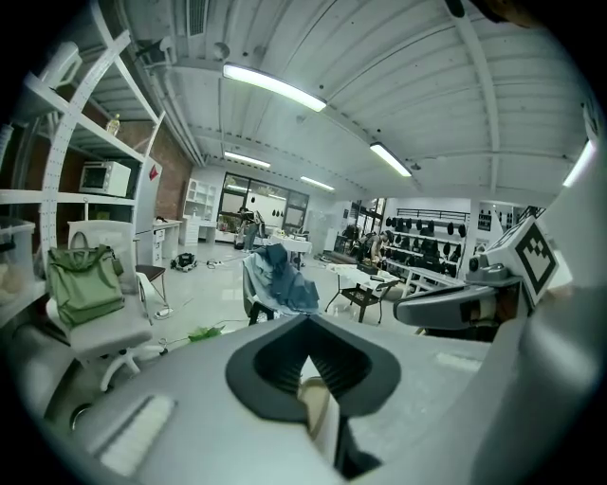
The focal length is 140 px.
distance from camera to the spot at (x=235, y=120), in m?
I'd say 2.119 m.

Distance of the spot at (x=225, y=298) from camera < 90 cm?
no

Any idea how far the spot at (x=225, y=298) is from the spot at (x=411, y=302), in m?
Just about 1.868 m.

